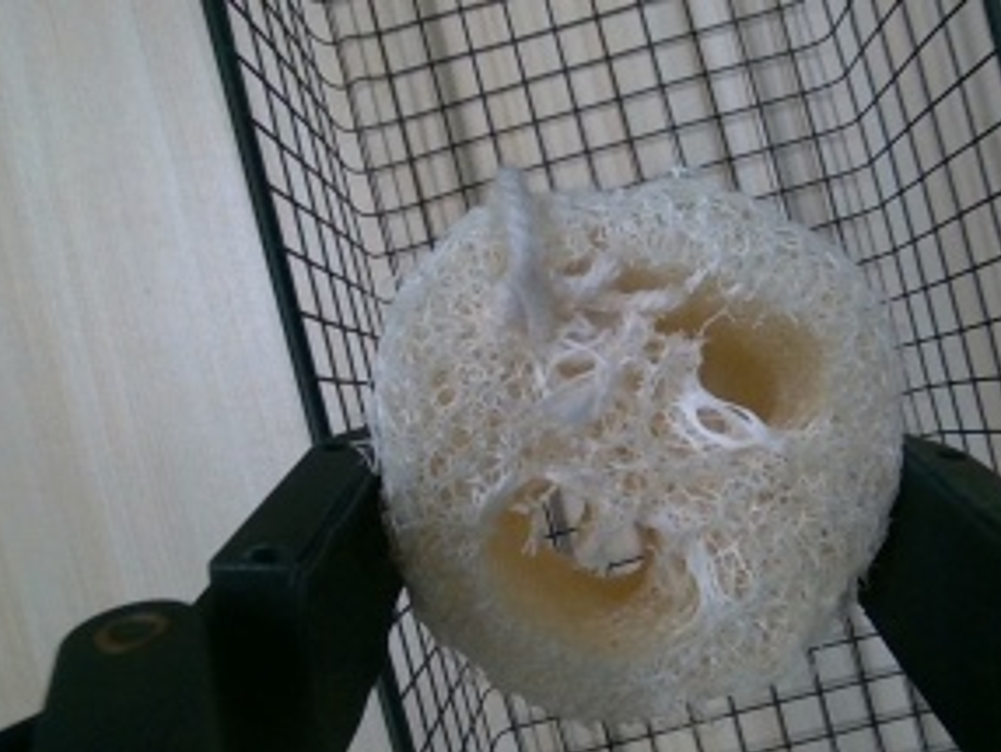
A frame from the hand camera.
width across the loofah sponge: 49 millimetres
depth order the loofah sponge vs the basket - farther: the basket
